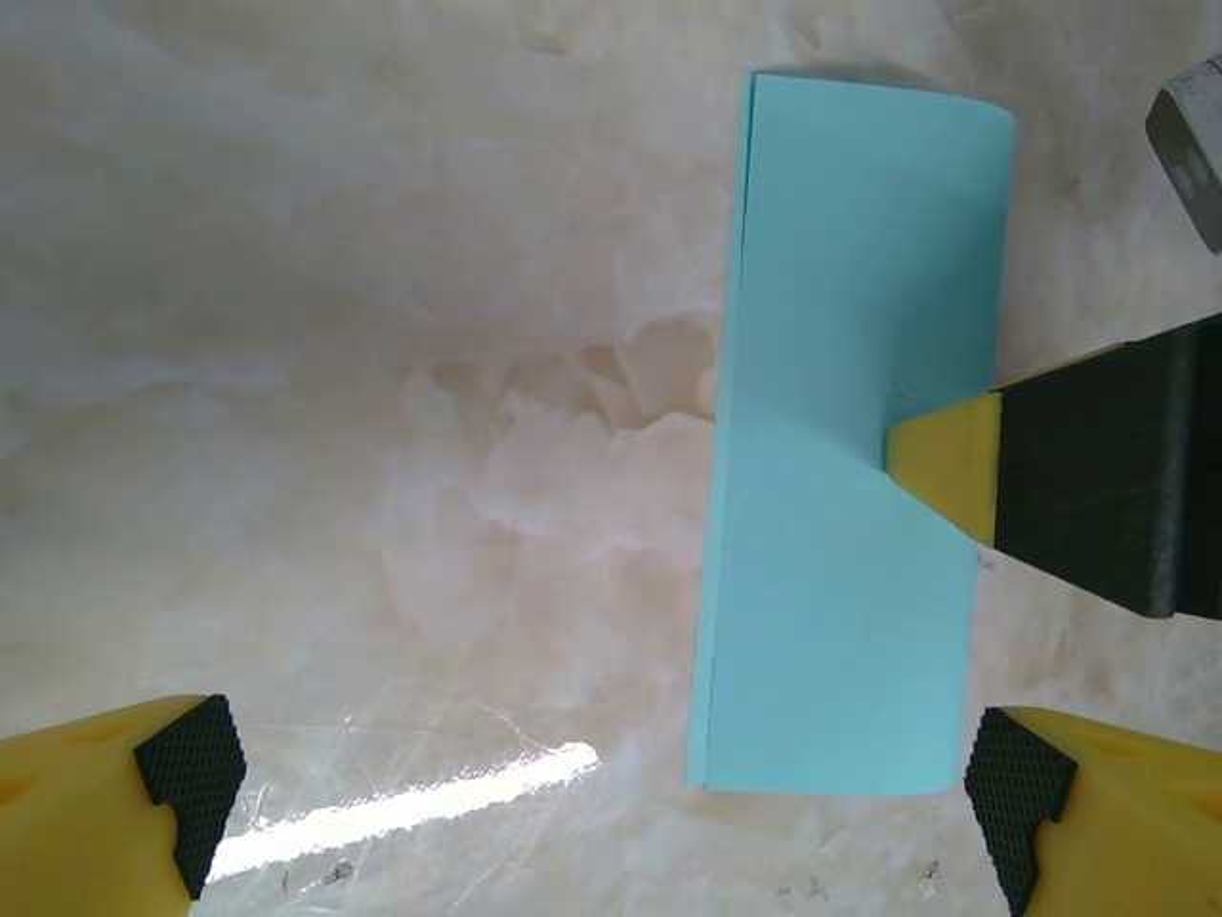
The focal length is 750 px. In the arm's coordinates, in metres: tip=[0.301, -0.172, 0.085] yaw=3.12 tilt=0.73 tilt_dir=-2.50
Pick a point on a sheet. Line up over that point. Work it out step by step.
Sheet: pixel (850, 478)
Spot straight below the gripper: (399, 623)
Error right in the image ≈ 0.124 m
Error up in the image ≈ 0.028 m
Image right, in the arm's axes = (cos(yaw), sin(yaw)) = (cos(3.12), sin(3.12)) = (-1.000, 0.022)
Image up, in the arm's axes = (-sin(yaw), cos(yaw)) = (-0.022, -1.000)
Move = error right × image right + error up × image up = 0.124 × (-1.000, 0.022) + 0.028 × (-0.022, -1.000) = (-0.125, -0.025) m
Target = tip + move = (0.301, -0.172) + (-0.125, -0.025) = (0.176, -0.197) m
Length of the move = √((-0.125)² + (-0.025)²) = 0.127 m
Already lined up (within 0.02 m)? 0.127 ≥ 0.02, so no
